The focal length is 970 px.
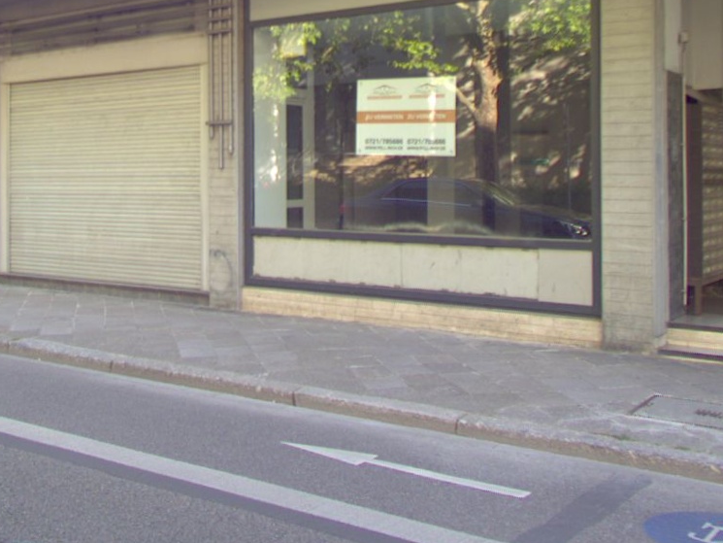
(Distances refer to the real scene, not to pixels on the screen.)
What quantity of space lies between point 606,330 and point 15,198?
7328 mm

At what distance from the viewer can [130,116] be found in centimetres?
1084

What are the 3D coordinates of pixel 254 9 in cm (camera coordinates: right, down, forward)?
(-109, -263, 984)

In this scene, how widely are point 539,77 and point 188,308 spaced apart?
876cm

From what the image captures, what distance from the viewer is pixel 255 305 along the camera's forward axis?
10108mm

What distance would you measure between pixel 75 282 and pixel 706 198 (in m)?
6.77

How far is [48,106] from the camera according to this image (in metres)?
11.5

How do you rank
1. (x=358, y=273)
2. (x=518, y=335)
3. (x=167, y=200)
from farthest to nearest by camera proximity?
(x=167, y=200) > (x=358, y=273) > (x=518, y=335)

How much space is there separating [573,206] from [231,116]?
14.2 metres

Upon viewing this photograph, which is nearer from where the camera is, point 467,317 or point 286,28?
point 467,317

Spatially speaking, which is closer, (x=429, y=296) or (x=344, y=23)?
(x=429, y=296)

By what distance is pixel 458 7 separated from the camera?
918cm

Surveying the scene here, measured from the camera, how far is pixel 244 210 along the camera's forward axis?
33.0ft

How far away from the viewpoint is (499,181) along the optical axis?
20.2 metres

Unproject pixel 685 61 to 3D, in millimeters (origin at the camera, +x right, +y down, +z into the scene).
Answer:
(2616, -1701, 8579)

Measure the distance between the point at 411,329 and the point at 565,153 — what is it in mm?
14569

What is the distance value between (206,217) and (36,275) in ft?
9.67

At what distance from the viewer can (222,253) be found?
33.4ft

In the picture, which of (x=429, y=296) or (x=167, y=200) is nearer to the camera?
(x=429, y=296)

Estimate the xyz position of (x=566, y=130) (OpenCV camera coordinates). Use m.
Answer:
(4.43, -3.09, 22.76)

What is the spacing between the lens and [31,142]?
11703 millimetres

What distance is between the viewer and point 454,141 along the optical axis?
8.97 meters

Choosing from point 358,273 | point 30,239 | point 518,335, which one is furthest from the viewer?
point 30,239
